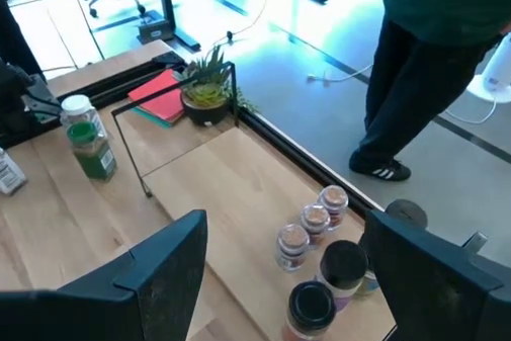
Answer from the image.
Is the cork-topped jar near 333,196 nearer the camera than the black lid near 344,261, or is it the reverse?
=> Going with the black lid.
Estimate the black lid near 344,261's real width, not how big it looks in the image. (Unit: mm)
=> It's about 43 millimeters across.
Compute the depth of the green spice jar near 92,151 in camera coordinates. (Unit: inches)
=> 20.7 inches, roughly.
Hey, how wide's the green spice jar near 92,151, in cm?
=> I'd say 5.4 centimeters.
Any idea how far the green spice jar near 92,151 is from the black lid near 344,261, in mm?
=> approx 423 millimeters
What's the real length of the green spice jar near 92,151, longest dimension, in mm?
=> Looks like 109 millimeters.
